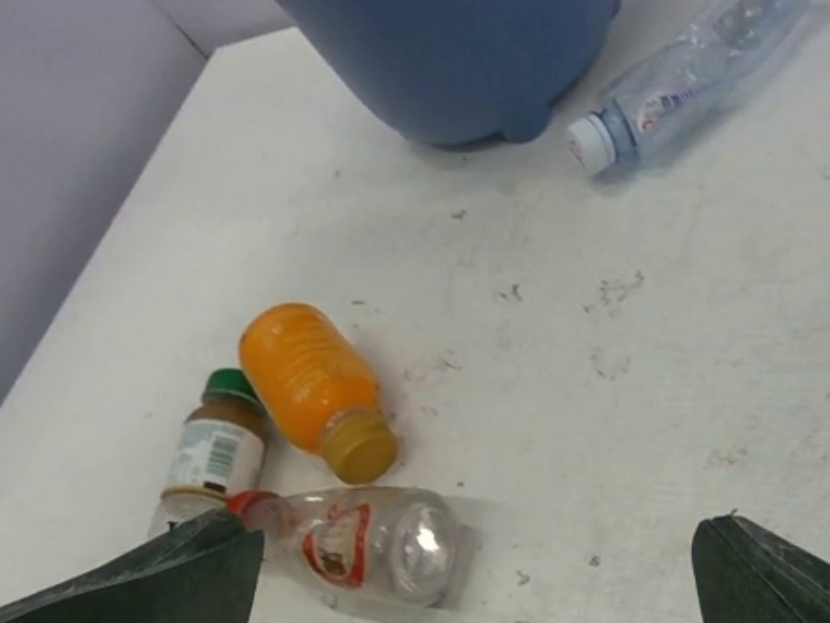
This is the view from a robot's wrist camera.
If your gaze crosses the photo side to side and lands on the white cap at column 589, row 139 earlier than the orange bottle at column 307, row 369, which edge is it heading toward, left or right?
Left
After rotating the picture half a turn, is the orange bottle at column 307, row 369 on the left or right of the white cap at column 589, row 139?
Right
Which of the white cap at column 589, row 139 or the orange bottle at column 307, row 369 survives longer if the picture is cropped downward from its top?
The orange bottle
